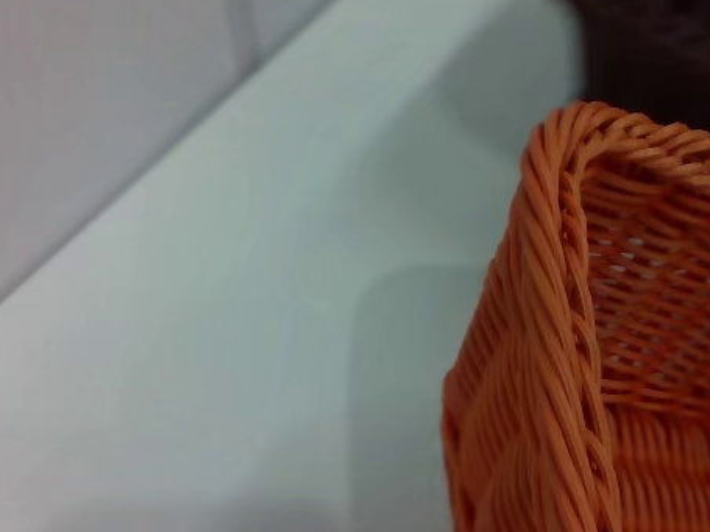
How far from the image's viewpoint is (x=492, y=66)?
0.50m

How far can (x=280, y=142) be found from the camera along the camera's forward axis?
18.53 inches

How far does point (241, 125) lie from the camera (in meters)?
0.47

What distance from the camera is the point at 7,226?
40.0cm

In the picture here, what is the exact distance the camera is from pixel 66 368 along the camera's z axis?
41.3cm

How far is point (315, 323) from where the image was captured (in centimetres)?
42.2

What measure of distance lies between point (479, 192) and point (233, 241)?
12.1 cm

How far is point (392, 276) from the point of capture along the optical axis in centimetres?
43.5

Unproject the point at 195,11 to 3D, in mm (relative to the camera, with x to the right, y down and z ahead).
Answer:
(-69, -110, 419)

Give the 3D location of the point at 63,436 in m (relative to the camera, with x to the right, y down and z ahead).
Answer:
(-0.122, 0.071, 0.397)

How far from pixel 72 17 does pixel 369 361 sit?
0.18 m

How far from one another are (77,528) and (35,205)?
5.35 inches

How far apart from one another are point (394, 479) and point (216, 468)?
73 mm

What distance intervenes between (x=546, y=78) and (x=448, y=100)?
54 mm

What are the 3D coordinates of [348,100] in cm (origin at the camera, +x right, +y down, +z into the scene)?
(-0.3, -8.4, 48.5)

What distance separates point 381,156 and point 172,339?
138 mm

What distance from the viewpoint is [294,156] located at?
0.47 metres

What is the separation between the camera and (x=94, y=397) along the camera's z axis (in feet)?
1.33
